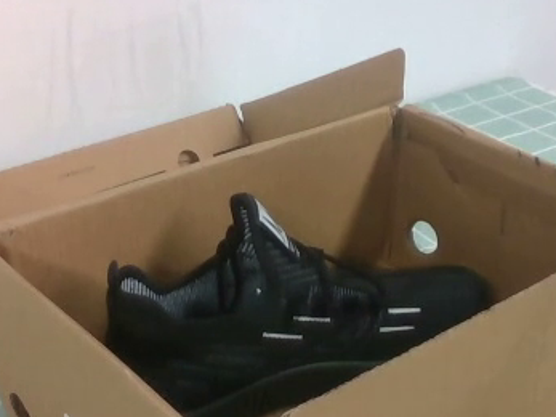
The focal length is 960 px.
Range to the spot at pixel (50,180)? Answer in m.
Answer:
0.754 metres
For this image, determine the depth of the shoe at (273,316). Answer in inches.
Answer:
21.0 inches
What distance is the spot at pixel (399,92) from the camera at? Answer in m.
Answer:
0.687 metres
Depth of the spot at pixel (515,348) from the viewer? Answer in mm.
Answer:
484 millimetres
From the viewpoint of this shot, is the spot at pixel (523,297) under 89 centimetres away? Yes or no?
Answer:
Yes
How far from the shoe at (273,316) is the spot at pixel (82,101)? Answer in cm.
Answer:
34.4 centimetres
